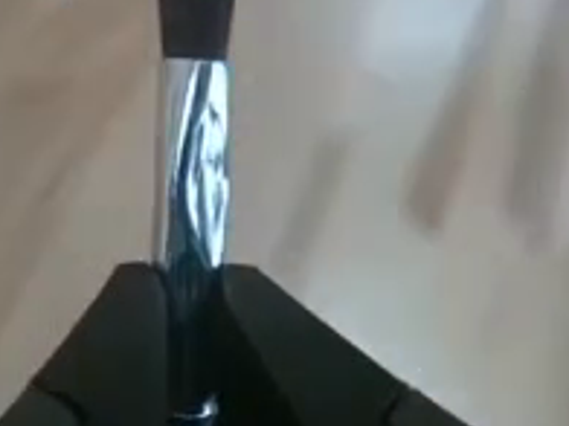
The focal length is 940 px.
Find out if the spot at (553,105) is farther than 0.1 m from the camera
Yep
